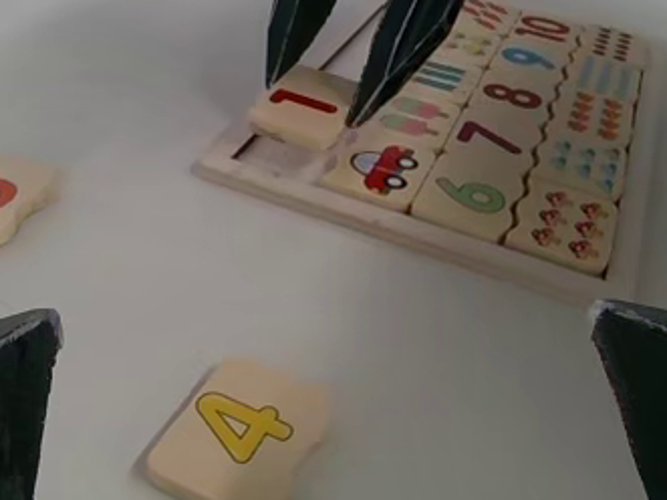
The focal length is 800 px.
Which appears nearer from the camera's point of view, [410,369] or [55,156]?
[410,369]

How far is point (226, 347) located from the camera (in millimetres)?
182

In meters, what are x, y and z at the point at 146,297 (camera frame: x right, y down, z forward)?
(-0.046, 0.012, 0.190)

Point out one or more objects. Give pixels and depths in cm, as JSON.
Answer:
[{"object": "board", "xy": [456, 130], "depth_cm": 27.0}]

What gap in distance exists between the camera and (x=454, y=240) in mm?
226

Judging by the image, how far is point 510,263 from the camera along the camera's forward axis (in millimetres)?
222

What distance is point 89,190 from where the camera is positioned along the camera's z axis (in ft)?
0.719

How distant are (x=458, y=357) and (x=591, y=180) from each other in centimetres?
9.7

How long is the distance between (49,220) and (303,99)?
3.45 inches

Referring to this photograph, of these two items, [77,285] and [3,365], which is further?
[77,285]

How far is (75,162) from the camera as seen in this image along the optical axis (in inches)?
9.00

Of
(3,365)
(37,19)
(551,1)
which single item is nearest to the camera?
(3,365)

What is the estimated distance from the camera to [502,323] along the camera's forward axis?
0.667ft

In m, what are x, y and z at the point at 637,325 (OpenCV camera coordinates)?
(0.036, 0.009, 0.097)

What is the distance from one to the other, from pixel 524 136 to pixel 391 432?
5.51 inches

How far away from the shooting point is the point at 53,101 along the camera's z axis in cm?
25.4

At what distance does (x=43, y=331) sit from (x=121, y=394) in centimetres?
7.9

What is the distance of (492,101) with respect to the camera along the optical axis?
0.292 metres
